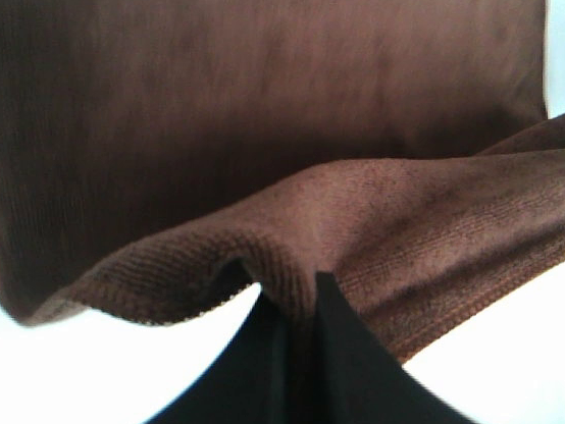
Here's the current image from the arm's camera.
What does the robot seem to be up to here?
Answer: It seems to be folding or spreading out a brown cloth on a white surface.
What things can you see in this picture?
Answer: Brown cloth, dark gripper tip, white surface
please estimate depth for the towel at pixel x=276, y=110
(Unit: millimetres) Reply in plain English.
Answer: From the lens, the towel at pixel x=276, y=110 is about 208 mm away.
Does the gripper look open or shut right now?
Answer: It looks closed, with its dark tips together at the bottom of the view.
